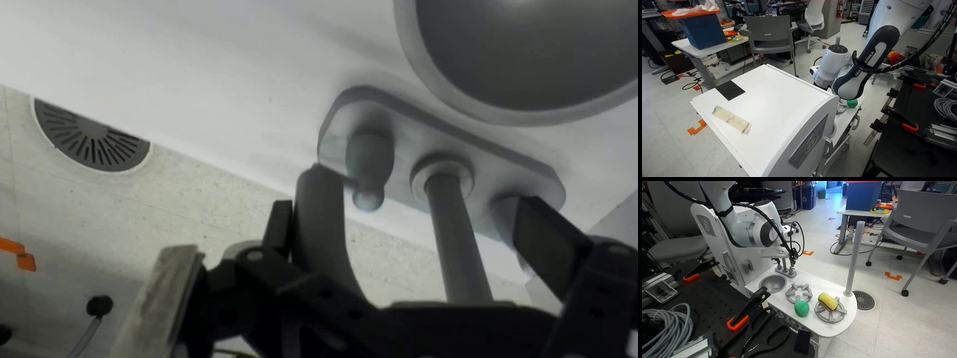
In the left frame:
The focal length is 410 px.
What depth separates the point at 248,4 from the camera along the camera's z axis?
0.247 metres

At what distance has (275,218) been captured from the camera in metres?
0.140

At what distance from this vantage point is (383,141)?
9.45 inches

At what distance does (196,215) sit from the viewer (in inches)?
42.24

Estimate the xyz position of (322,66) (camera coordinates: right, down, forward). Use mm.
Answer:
(3, -72, 258)

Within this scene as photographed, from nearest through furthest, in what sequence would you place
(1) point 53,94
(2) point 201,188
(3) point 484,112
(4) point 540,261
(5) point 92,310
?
(4) point 540,261 < (3) point 484,112 < (1) point 53,94 < (2) point 201,188 < (5) point 92,310

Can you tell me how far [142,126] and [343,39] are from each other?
15.9 centimetres

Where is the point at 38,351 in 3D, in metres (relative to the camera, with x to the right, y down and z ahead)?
(-1.055, 0.649, 1.596)

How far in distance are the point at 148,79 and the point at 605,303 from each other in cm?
28.0

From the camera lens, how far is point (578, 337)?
0.242ft

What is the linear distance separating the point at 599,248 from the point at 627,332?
4.5cm

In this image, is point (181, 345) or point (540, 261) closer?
point (181, 345)

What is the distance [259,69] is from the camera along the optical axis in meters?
0.267

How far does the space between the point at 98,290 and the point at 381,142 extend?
135.7 cm

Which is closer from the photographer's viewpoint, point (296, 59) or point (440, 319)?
point (440, 319)

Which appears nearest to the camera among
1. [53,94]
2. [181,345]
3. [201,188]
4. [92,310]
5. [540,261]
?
[181,345]

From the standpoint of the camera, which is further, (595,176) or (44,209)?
(44,209)

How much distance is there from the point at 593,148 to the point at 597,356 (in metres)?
0.234

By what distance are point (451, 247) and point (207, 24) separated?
0.648 ft

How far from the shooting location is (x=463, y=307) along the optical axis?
0.312 ft

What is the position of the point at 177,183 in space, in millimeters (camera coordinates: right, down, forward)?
(-347, 13, 1016)

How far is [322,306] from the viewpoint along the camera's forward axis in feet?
0.284

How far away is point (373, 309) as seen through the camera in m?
0.086
